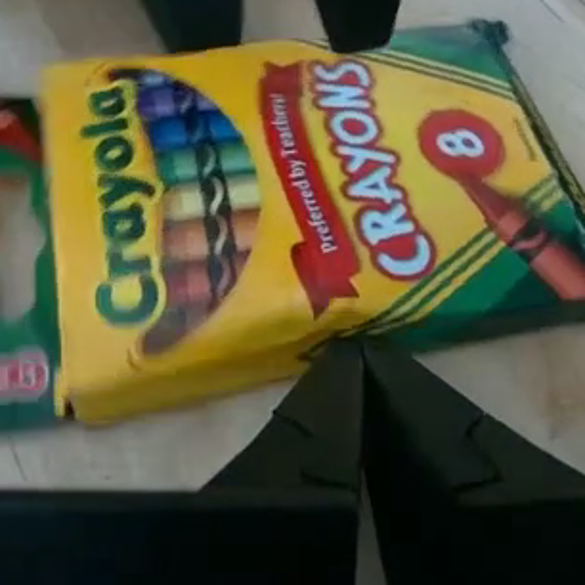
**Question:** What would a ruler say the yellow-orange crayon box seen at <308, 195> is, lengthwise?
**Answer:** About 0.098m

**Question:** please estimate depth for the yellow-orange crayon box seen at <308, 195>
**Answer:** About 0.107m

